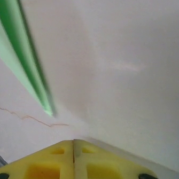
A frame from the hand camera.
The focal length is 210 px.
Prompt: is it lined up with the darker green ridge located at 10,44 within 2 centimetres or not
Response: no

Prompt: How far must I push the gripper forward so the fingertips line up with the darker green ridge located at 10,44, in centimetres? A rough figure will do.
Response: 4

